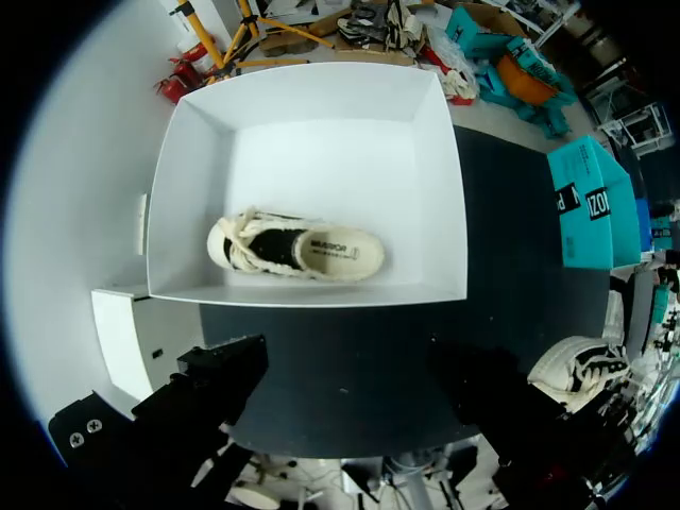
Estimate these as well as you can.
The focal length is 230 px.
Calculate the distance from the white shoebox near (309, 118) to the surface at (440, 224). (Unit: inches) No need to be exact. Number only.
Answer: 11
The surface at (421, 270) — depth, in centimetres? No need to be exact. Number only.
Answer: 34
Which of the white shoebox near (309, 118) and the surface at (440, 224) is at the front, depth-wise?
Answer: surface at (440, 224)
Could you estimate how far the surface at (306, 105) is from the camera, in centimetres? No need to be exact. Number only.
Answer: 30
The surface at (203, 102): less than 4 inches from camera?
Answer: nope
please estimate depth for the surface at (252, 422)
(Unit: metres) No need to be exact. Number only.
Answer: 0.35
